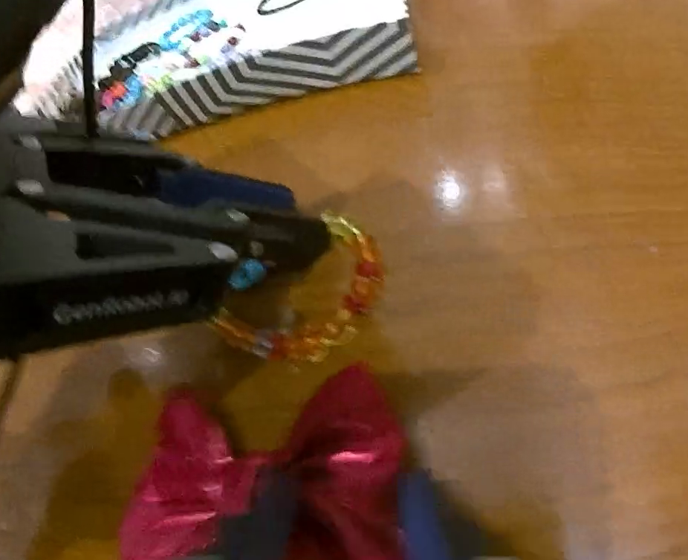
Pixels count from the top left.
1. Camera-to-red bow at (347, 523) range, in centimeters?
10.3 centimeters.
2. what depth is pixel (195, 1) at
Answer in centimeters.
38.3 centimeters.
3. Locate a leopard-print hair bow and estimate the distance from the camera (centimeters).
No leopard-print hair bow in view.
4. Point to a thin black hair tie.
Not in this picture.
